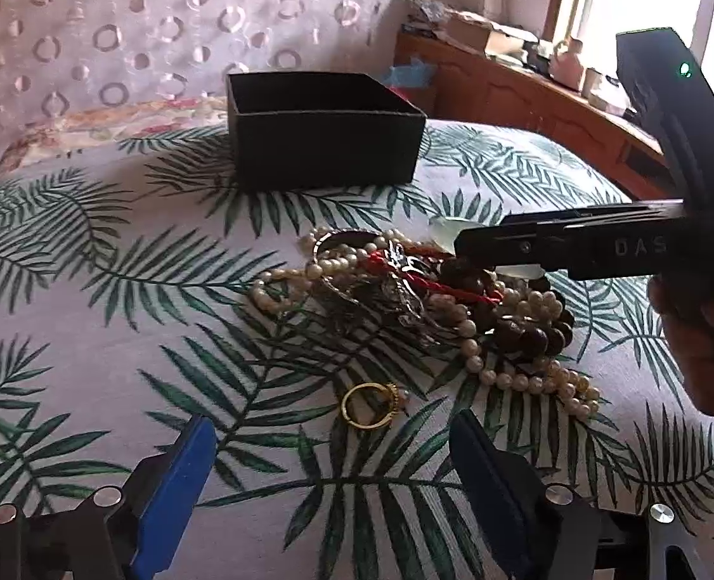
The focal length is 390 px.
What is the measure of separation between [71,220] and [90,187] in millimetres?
47

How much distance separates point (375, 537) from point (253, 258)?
148 millimetres

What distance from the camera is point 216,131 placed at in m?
0.329

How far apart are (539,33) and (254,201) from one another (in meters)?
2.120

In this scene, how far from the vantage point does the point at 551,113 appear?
128.9 centimetres

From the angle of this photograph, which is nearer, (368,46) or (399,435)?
(399,435)

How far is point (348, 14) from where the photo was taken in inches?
69.71

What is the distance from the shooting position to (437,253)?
0.650 feet

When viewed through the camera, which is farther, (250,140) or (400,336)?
(250,140)

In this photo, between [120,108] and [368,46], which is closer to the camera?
[120,108]

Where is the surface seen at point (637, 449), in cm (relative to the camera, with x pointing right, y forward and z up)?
(14.2, 14.5, -7.5)

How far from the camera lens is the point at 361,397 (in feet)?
0.496

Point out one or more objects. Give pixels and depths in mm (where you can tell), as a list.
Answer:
- gold ring [373, 404]
- leaf-print cloth [49, 329]: 148 mm

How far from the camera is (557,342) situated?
17.0cm

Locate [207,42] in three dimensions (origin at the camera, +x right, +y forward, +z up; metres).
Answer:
(-0.737, 1.606, 1.290)

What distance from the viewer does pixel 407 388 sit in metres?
0.157

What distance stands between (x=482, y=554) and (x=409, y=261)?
0.437 feet

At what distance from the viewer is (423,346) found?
175 millimetres
